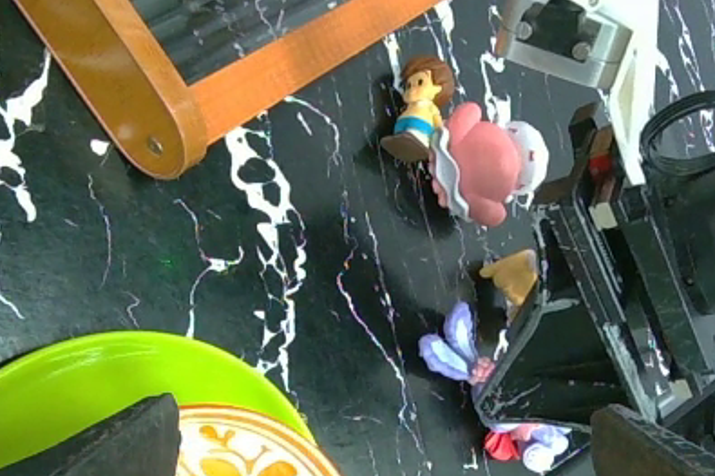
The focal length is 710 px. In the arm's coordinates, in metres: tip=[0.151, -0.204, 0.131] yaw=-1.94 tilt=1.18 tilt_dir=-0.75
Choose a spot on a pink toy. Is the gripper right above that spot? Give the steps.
Pink toy: pixel (486, 163)
Where the gripper would land: (235, 421)
Offset right in the image ~ 0.142 m
Offset up in the image ~ 0.124 m
Image right, in the arm's axes = (cos(yaw), sin(yaw)) = (cos(-1.94), sin(-1.94)) = (-0.361, -0.933)
Image up, in the arm's axes = (-sin(yaw), cos(yaw)) = (0.933, -0.361)
Move = offset right * image right + offset up * image up = 0.142 * (-0.361, -0.933) + 0.124 * (0.933, -0.361) = (0.064, -0.177) m
Goal = tip + move = (0.151, -0.204) + (0.064, -0.177) = (0.215, -0.381) m
Length of the move = sqrt(0.064**2 + (-0.177)**2) = 0.188 m
Lined up (within 0.02 m)? 0.188 >= 0.02, so no
